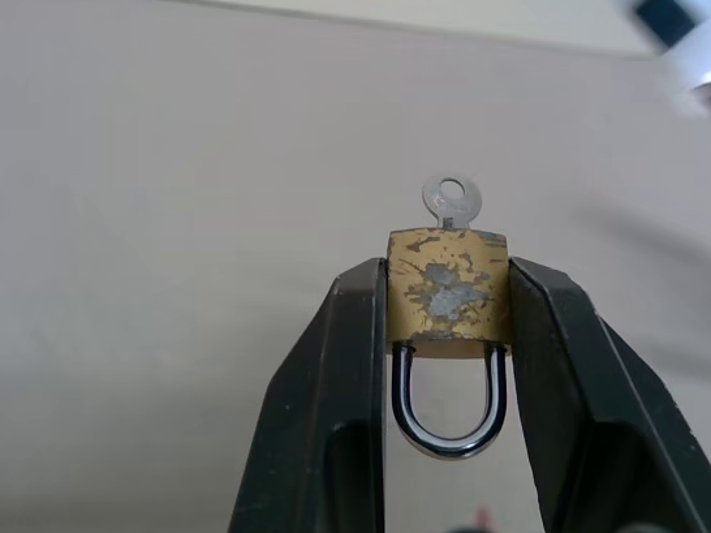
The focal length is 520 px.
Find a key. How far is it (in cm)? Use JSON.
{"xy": [449, 201], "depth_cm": 10.8}
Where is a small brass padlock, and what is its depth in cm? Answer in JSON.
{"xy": [447, 291], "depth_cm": 9.1}
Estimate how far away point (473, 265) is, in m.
0.094
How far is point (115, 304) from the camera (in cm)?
11.5
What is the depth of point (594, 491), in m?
0.065
